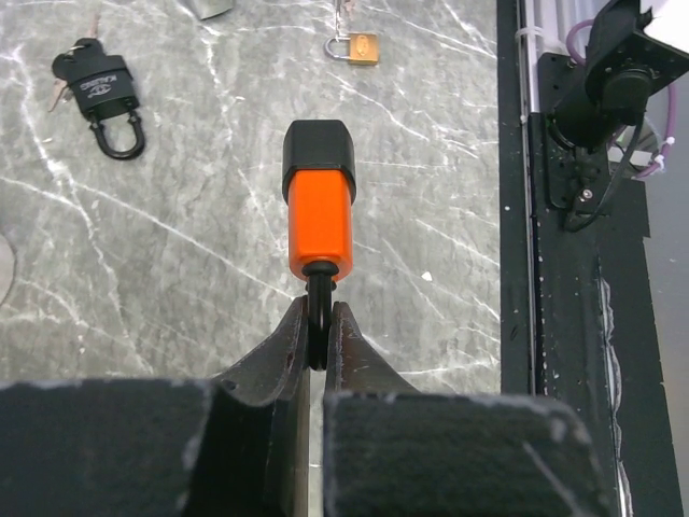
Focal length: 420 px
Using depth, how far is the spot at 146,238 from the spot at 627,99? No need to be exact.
roughly 0.44 m
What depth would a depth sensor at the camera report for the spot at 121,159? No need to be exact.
roughly 0.40 m
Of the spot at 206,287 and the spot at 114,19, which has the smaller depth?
the spot at 206,287
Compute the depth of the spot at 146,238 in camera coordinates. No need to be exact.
roughly 0.38 m
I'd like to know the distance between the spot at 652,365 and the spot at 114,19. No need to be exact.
roughly 0.65 m
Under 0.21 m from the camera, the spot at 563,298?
no
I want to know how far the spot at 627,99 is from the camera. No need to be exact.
roughly 0.36 m
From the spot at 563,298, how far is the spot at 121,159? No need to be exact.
roughly 0.44 m
